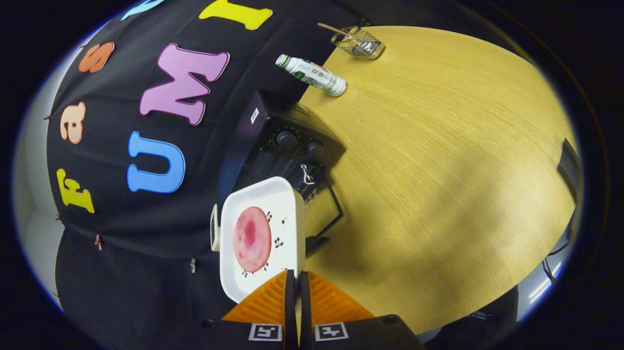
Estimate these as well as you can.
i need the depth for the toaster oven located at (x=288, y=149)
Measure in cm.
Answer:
Around 35.2 cm.
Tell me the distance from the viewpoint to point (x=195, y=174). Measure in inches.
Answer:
About 30.9 in from the camera.
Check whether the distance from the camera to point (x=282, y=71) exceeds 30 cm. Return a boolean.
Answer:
true
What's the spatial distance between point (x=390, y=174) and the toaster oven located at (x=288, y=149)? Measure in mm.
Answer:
They're about 184 mm apart.
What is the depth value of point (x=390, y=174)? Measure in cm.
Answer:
It's 31.1 cm away.
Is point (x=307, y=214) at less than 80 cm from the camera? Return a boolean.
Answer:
true
